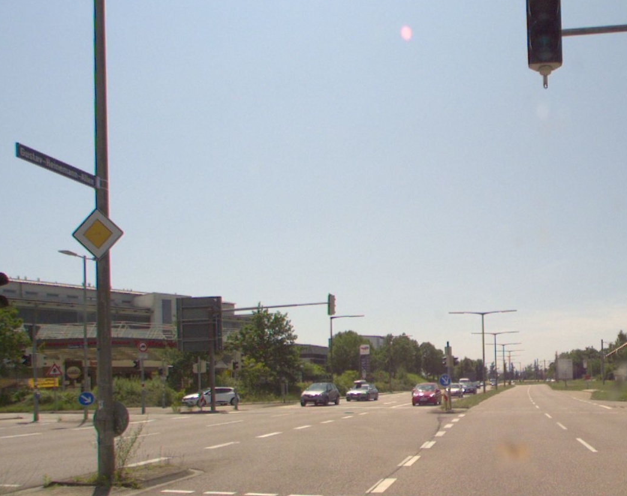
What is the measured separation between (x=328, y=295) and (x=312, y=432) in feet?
54.3

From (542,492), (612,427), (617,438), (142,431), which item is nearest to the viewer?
(542,492)

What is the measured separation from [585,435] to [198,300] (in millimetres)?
27185

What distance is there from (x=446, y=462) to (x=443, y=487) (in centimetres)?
278

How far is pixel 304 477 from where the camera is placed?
960 centimetres

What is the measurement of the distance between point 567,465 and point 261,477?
5247 mm

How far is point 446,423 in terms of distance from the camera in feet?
66.2

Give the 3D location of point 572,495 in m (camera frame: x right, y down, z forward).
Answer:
(3.31, 3.15, 6.75)

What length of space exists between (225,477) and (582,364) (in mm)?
71791

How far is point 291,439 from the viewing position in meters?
16.4

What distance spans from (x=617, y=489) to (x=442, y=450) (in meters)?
5.87

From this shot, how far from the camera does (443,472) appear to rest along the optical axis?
9.16 meters

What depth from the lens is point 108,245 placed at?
429 inches

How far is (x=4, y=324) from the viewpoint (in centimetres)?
5552

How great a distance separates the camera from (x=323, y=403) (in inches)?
1569

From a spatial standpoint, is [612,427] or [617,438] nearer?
[617,438]

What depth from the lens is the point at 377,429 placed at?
19166 mm

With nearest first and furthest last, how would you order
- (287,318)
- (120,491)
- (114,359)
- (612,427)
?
1. (120,491)
2. (612,427)
3. (287,318)
4. (114,359)

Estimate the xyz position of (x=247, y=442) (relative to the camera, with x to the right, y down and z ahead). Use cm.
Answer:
(-171, 508, 1612)

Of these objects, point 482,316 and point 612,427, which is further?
point 482,316

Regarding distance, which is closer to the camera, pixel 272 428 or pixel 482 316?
pixel 272 428

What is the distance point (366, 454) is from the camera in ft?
39.7

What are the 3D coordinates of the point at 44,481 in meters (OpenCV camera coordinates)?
(-4.15, 3.77, 10.61)
